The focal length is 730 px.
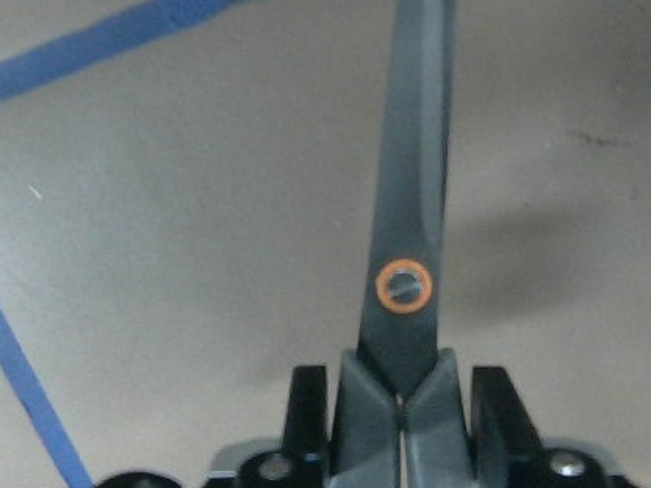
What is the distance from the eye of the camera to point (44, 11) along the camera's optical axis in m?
0.198

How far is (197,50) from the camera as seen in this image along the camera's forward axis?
19.5cm

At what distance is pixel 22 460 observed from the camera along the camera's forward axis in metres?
0.247

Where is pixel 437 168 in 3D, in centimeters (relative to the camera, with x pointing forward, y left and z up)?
(14.0, -2.1, 1.5)

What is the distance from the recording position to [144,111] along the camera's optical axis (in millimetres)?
203

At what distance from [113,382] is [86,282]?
3.4 cm

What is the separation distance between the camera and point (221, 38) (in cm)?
19.3

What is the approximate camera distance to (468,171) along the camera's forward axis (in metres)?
0.196

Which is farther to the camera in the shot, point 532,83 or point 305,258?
point 305,258

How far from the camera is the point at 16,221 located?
0.219m

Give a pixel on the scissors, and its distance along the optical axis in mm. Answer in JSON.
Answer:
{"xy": [404, 233], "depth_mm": 141}

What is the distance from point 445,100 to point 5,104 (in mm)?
132

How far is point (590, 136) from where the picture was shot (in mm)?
188

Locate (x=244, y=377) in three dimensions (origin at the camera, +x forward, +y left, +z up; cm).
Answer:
(22.6, 2.5, -4.1)

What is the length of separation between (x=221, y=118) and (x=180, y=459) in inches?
4.41

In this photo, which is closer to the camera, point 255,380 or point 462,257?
point 462,257

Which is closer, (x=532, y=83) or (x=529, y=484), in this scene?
(x=529, y=484)

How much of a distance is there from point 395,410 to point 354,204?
0.258ft
